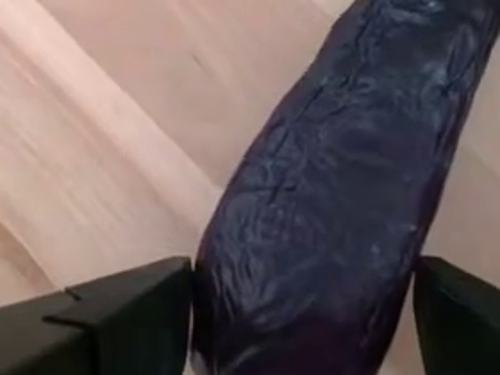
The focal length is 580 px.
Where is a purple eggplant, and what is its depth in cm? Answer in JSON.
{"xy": [365, 175], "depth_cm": 10.1}
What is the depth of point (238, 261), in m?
0.099
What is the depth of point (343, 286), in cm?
9.7
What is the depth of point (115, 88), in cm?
13.6
